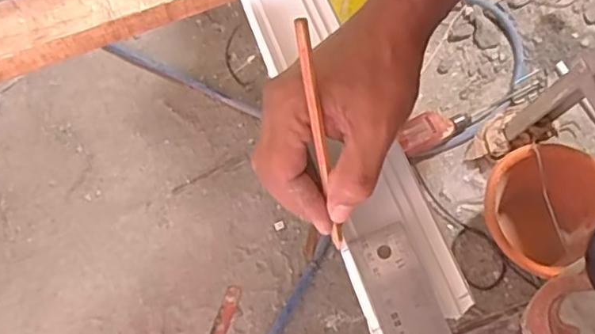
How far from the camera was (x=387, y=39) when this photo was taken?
0.34 metres

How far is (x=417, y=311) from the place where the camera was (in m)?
0.37

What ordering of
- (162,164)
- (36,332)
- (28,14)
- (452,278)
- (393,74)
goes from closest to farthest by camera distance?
(393,74) < (452,278) < (28,14) < (36,332) < (162,164)

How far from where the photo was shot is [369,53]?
33.7 cm

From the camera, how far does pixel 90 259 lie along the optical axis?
4.104ft

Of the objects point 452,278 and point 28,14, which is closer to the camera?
point 452,278

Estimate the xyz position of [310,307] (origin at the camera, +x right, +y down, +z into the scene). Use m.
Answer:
(0.028, 0.272, 1.198)

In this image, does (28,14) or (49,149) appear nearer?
(28,14)

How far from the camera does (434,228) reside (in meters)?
0.40

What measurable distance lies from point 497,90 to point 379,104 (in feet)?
3.69

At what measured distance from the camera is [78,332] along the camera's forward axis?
3.943 ft

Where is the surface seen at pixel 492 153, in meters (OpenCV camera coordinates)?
(0.412, -0.031, 1.253)

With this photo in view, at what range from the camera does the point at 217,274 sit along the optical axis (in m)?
1.25

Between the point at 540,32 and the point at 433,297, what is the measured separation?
1255 millimetres

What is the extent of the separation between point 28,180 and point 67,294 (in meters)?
0.28

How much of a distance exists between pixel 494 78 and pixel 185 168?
2.420ft

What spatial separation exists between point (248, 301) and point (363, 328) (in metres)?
0.23

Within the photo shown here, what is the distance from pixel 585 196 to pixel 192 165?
82.7cm

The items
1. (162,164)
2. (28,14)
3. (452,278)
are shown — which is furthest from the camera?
(162,164)

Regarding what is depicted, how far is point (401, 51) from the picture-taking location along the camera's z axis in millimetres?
336

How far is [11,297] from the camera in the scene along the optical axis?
122.1cm

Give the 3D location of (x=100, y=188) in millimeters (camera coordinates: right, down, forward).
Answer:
(-421, 44, 1310)

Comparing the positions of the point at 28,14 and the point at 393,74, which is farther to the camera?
the point at 28,14
